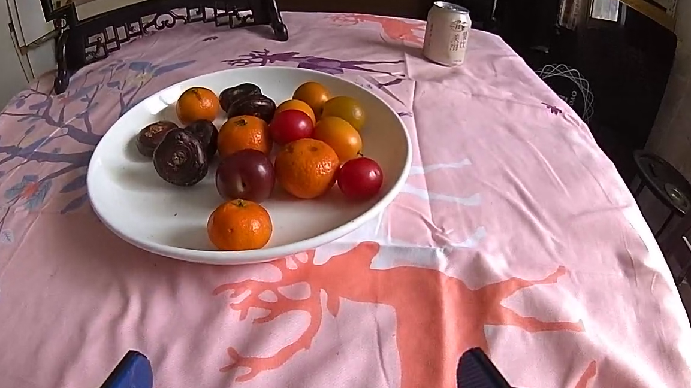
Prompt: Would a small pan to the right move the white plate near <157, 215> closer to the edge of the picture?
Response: yes

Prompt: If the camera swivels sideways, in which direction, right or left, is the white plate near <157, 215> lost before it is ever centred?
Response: right

